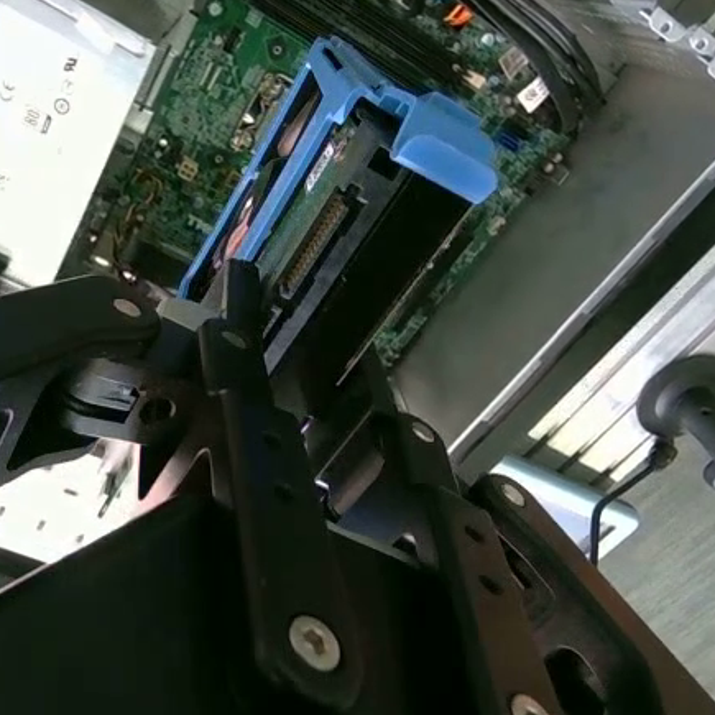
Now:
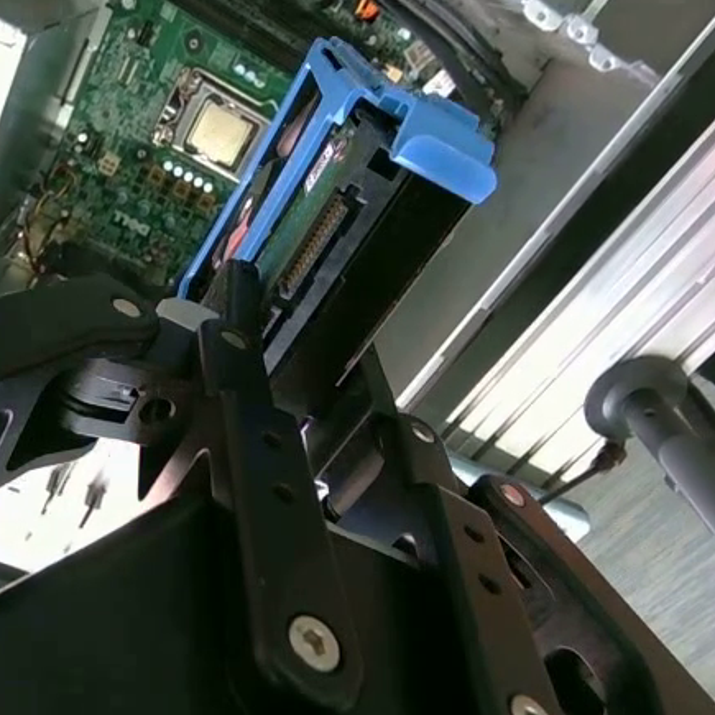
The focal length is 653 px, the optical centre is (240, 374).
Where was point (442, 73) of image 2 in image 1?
[538, 80]
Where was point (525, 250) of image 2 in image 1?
[630, 256]
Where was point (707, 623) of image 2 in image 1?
[713, 616]
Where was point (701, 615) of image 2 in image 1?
[707, 608]
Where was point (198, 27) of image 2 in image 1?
[282, 33]
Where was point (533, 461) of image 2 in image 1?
[583, 459]
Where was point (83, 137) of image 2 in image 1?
[163, 142]
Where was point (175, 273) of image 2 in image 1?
hidden
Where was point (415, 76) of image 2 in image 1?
[498, 82]
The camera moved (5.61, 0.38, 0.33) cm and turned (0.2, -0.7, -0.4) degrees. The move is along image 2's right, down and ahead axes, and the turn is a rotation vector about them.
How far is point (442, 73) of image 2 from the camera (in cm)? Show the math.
In image 1: (538, 80)
Lens distortion: small
Corrected for the turn = (538, 80) rotated by (-0.2, 0.7, 0.4) degrees = (549, 83)
Parallax in x = 549 - 442 = 107 px
Pixels from centre = 549 - 240 = 309 px
Depth = (focal length * move right - pixels from centre * move ahead) / parallax = (653 * 5.61 - 309 * 0.33) / 107 = (3663.33 - 101.97) / 107 = 3561.36 / 107 = 33.3 cm
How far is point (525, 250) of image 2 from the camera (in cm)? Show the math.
In image 1: (630, 256)
Lens distortion: small
Corrected for the turn = (630, 256) rotated by (-0.2, 0.7, 0.4) degrees = (641, 260)
Parallax in x = 641 - 525 = 116 px
Pixels from centre = 641 - 240 = 401 px
Depth = (focal length * move right - pixels from centre * move ahead) / parallax = (653 * 5.61 - 401 * 0.33) / 116 = (3663.33 - 132.33) / 116 = 3531 / 116 = 30.4 cm
